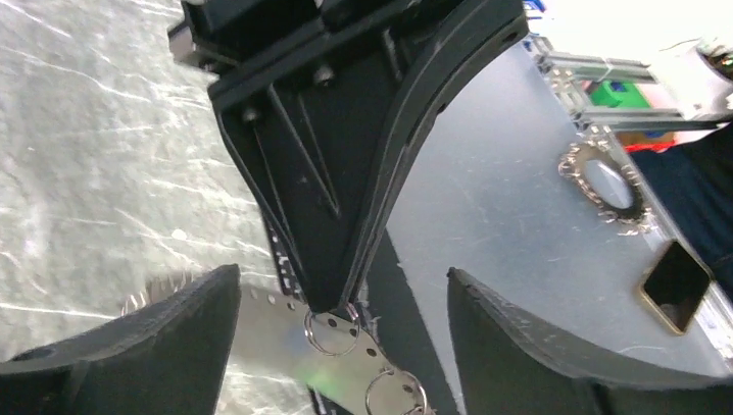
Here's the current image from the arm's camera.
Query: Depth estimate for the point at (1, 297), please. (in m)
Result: 0.299m
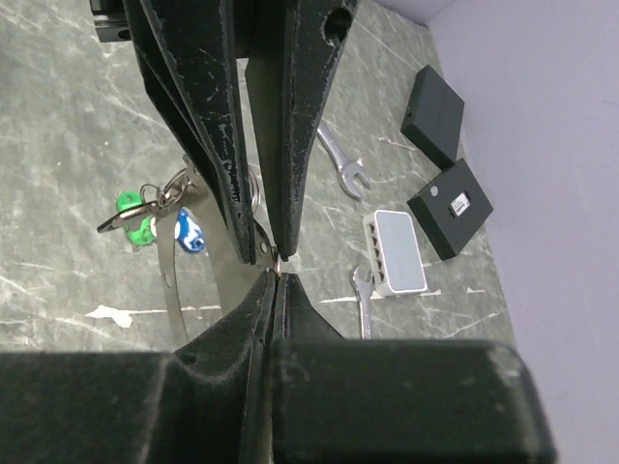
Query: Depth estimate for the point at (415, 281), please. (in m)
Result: 0.520m
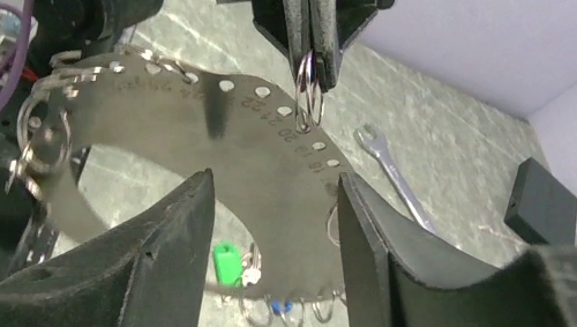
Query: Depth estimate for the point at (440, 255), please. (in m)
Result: 0.083m
